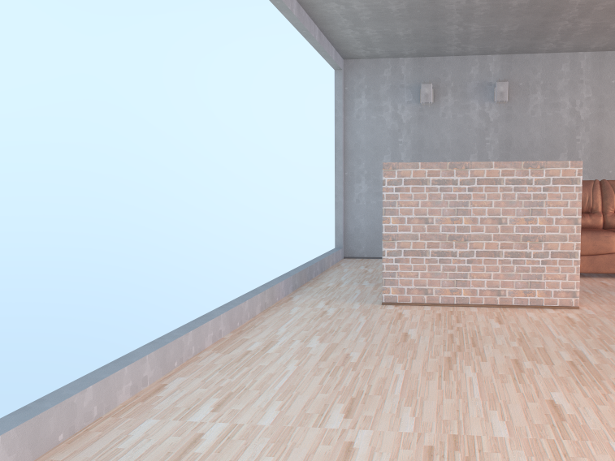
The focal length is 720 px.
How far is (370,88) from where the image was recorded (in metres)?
8.91

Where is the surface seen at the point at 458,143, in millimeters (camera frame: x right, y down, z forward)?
(1841, -1063, 8745)

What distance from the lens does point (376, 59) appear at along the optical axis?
8880 millimetres

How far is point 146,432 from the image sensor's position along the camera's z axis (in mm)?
2552

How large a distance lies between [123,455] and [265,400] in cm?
73

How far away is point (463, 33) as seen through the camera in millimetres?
7458

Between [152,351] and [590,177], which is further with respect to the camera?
[590,177]

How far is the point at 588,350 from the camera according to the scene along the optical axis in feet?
12.4

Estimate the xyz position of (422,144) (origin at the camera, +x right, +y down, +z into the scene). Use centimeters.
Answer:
(141, -105, 883)

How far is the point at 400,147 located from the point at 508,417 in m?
6.46

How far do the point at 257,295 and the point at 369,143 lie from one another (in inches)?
173

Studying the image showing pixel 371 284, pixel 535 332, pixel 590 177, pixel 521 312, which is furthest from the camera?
pixel 590 177

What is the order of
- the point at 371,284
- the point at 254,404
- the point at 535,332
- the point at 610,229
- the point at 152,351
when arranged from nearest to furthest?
the point at 254,404 < the point at 152,351 < the point at 535,332 < the point at 371,284 < the point at 610,229

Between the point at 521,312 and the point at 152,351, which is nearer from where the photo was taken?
the point at 152,351

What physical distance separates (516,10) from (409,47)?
6.07 feet

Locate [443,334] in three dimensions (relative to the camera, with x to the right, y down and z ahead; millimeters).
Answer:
(803, 617, 4220)

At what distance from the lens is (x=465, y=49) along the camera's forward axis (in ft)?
27.3

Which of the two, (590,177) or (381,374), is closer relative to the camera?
(381,374)

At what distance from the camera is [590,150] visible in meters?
8.45

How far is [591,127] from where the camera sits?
8.44m

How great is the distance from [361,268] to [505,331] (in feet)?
12.0

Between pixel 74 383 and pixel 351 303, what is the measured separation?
297 centimetres

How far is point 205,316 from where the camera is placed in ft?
13.5
